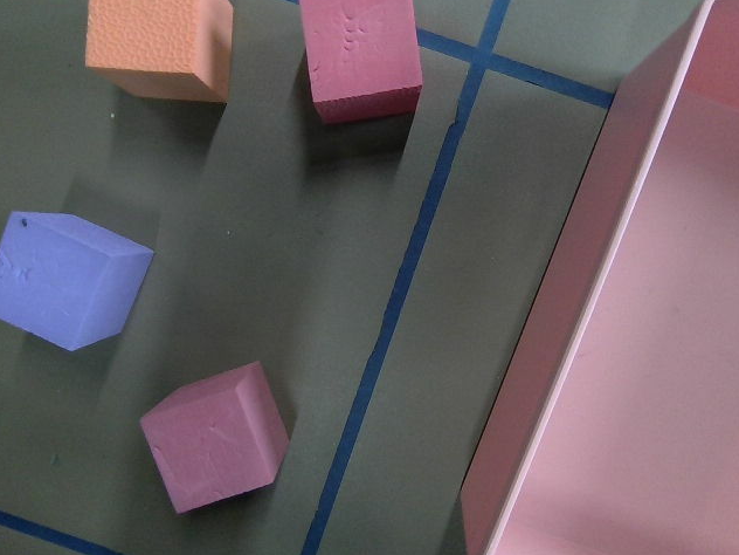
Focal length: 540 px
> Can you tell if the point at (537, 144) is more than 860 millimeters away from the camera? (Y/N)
N
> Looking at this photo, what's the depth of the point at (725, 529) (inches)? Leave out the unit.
14.2
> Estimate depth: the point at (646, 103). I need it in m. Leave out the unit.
0.269
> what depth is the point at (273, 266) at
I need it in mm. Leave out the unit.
354
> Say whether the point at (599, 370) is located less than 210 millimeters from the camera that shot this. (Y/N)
N
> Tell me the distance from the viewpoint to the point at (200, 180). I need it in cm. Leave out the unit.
35.1
